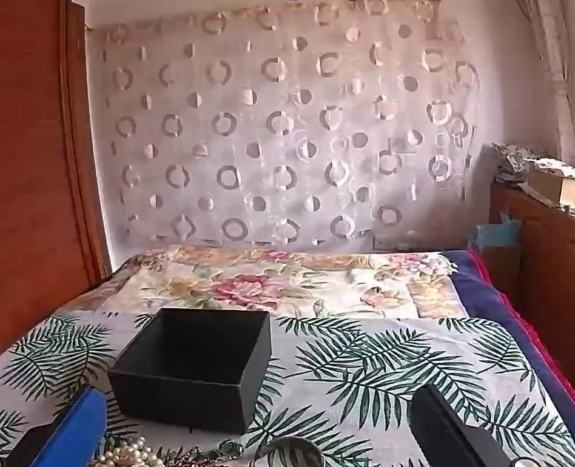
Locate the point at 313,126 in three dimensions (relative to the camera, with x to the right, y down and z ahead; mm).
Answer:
(152, -617, 2087)

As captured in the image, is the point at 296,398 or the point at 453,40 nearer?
the point at 296,398

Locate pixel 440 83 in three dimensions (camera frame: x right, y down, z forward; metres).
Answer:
(0.886, -0.890, 1.921)

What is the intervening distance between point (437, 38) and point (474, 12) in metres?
0.35

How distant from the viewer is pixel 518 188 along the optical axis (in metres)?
1.80

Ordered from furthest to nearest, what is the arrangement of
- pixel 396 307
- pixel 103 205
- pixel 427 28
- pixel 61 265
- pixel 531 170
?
pixel 103 205
pixel 427 28
pixel 531 170
pixel 61 265
pixel 396 307

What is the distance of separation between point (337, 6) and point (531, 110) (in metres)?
1.32

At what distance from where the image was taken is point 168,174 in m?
2.23

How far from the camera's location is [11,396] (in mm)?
312

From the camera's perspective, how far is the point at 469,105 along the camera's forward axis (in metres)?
1.94

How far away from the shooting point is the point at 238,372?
1.186ft

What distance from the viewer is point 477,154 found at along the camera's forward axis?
2013mm

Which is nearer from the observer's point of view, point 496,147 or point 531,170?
point 531,170

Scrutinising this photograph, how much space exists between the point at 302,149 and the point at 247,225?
0.57 metres

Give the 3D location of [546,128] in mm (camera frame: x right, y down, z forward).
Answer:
(1519, -670, 1745)

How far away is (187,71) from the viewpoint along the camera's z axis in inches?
80.45

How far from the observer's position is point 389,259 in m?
1.47

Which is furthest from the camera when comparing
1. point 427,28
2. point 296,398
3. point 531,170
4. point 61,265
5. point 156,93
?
point 156,93

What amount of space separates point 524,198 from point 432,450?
198.3cm

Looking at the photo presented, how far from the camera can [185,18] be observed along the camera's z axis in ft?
6.42

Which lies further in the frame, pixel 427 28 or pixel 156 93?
pixel 156 93

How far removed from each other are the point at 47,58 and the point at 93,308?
937 mm

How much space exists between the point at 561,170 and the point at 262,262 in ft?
4.66
